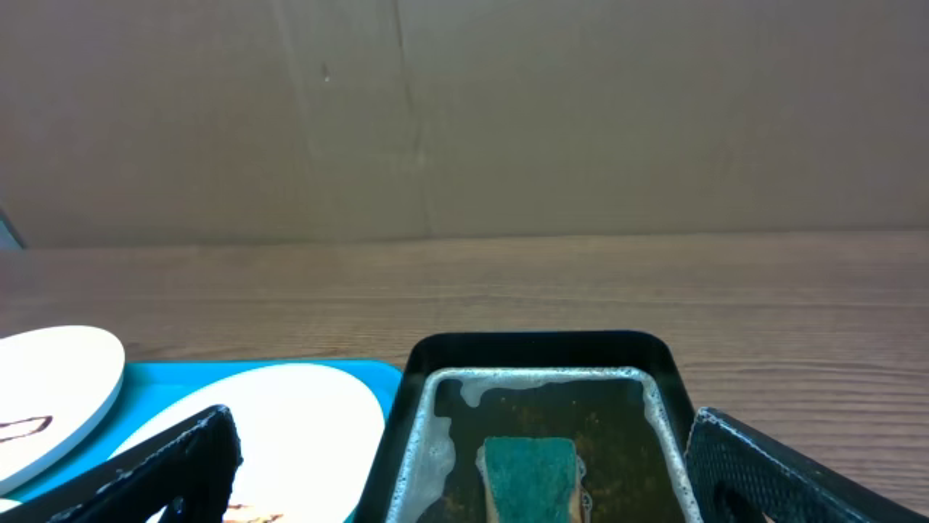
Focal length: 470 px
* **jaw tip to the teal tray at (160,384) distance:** 0.41 metres.
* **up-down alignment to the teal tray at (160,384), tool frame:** Down by 0.20 metres.
